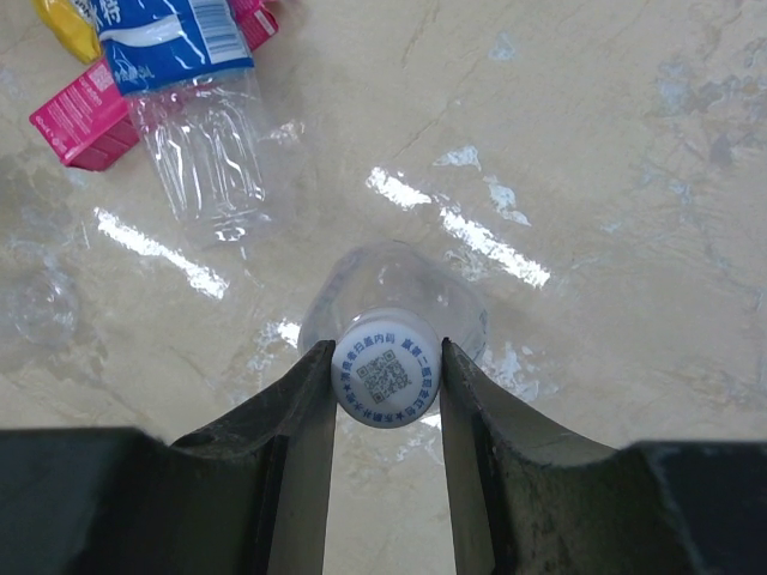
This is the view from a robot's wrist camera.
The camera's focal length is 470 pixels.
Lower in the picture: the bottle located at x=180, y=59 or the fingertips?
The fingertips are lower in the picture.
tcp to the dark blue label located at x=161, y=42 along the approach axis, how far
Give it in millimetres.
Around 164 millimetres forward.
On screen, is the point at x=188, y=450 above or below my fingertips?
The point at x=188, y=450 appears below the fingertips in the photo.
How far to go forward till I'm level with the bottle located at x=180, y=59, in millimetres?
It's 162 millimetres.
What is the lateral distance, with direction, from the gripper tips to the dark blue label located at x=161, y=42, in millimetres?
That's 115 millimetres left.
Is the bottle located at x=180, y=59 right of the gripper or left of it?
Left, no doubt.
